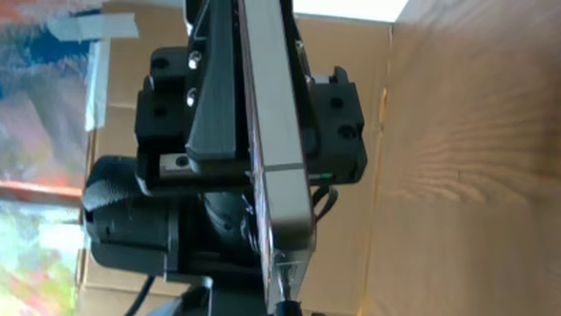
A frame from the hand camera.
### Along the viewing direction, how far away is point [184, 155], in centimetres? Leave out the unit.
19.1

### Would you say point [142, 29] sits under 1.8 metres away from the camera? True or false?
true

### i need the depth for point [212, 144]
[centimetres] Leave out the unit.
16.2

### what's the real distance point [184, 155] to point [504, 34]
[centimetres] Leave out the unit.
33.4

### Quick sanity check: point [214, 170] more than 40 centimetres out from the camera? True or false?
false

